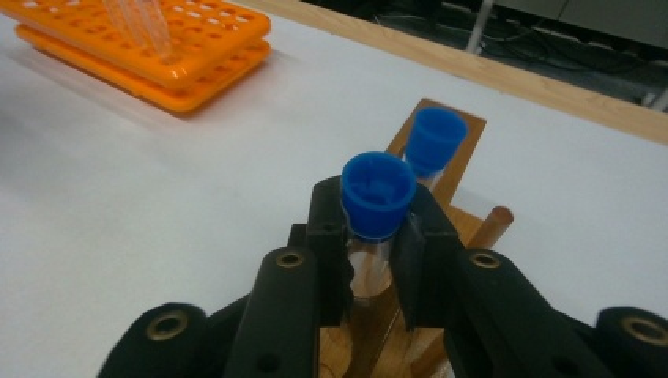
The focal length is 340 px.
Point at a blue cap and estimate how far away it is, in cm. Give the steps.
Pixel: (438, 131)
Endpoints: (412, 129), (452, 154)
Span in the image = √((452 - 412)² + (154 - 129)²) = 47 px
Actual span ≈ 1.4 cm
Distance from the camera = focal length × actual span / span in the image = 340 × 1.4 / 47 = 10.1 cm
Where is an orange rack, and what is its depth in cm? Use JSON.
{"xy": [216, 29], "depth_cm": 30.1}
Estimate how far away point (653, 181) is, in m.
0.27
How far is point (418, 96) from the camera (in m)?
0.33
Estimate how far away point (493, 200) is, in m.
0.25
